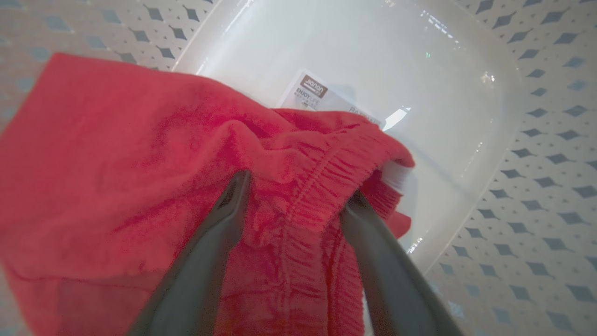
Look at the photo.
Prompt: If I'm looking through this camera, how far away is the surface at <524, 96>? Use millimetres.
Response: About 114 mm from the camera.

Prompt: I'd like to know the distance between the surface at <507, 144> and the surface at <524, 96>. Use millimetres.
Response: They're about 26 mm apart.

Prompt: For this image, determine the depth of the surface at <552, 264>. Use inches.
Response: 3.3 in, roughly.

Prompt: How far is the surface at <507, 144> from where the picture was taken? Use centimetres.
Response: Around 11.8 cm.

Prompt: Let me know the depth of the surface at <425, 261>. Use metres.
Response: Roughly 0.129 m from the viewpoint.

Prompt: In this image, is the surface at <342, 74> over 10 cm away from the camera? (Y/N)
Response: Y

